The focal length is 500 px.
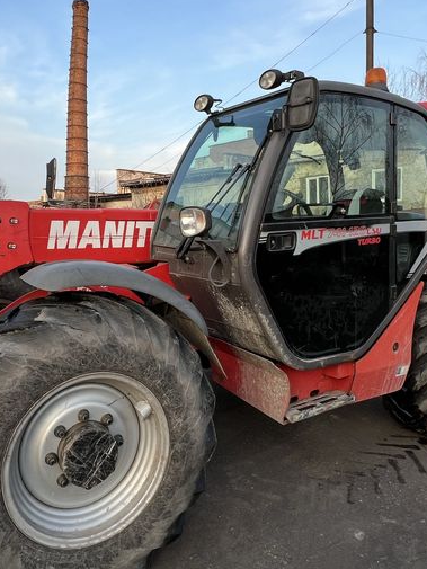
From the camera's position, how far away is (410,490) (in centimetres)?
317

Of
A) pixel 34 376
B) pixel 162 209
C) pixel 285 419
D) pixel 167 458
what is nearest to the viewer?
pixel 34 376

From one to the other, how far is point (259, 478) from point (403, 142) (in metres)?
2.27

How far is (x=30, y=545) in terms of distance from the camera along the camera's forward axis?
6.52ft

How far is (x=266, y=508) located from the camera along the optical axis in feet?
9.35

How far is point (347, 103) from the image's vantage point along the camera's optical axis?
2980 millimetres

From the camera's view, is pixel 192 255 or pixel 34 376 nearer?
pixel 34 376

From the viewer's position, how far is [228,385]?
118 inches

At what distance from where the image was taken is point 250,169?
2.74 metres

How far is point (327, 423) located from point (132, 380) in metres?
2.34

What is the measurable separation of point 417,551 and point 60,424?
1.76 meters

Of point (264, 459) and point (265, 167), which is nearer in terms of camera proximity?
point (265, 167)

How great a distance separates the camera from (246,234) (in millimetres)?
2595

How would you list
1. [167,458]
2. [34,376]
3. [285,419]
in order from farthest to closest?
[285,419], [167,458], [34,376]

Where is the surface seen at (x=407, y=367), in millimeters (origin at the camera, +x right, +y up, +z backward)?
(1220, -512, -3538)

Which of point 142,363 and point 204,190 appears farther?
point 204,190

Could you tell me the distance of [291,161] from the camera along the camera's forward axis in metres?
2.74

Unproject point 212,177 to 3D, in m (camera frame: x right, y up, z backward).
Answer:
(-0.02, 0.66, -3.05)

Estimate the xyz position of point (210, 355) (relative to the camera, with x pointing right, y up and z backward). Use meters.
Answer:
(-0.03, -0.35, -2.67)

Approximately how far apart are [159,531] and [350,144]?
2.27 m

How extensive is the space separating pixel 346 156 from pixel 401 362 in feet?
4.54

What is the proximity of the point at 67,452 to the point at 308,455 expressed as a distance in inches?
74.8

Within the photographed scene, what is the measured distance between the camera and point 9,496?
197 centimetres
